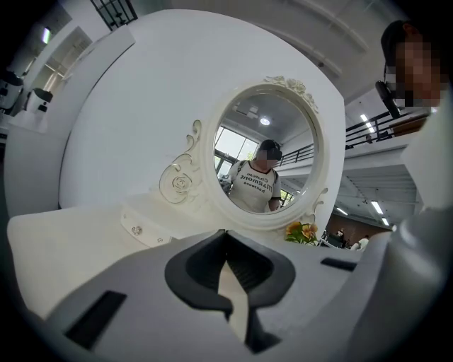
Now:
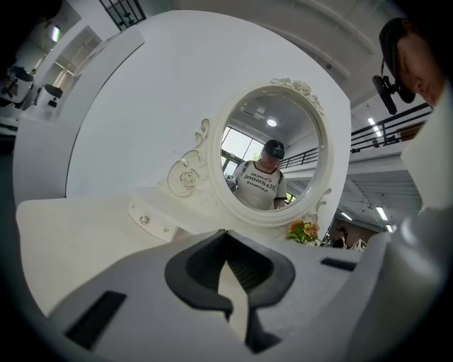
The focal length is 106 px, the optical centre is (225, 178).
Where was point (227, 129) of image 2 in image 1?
[220, 128]
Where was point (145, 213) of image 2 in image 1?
[137, 223]
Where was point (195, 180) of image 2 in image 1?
[188, 185]
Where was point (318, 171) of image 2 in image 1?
[314, 170]
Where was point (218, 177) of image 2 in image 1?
[212, 181]
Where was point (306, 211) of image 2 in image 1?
[303, 211]
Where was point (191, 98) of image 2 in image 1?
[181, 99]
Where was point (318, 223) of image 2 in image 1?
[315, 223]
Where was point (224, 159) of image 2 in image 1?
[218, 159]
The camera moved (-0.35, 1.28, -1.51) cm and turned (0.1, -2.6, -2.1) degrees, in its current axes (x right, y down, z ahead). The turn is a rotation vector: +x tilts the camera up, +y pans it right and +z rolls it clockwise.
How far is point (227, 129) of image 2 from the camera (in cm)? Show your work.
In image 1: (220, 128)
Lens distortion: small
Corrected for the turn = (220, 128) rotated by (-0.1, 2.6, 2.1) degrees = (227, 128)
Shift in y = 128 - 129 = -1 px, too small to triangulate
Estimated depth ≈ 37.5 cm
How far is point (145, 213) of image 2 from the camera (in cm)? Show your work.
In image 1: (137, 223)
Lens distortion: too large to triangulate
Estimated depth ≈ 23.7 cm
